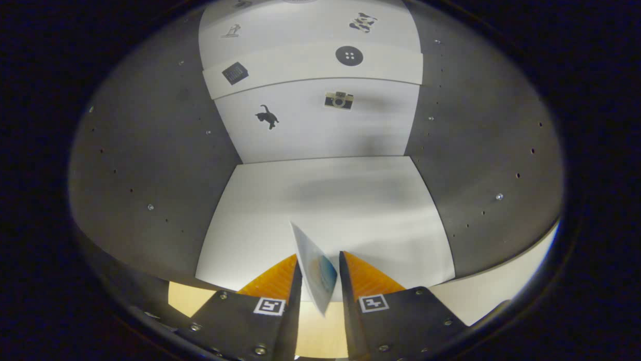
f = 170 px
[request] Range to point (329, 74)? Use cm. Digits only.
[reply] 21.5
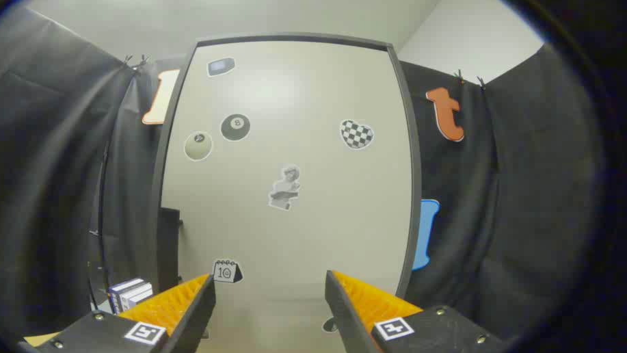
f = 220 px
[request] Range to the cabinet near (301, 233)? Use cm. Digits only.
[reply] 26.2
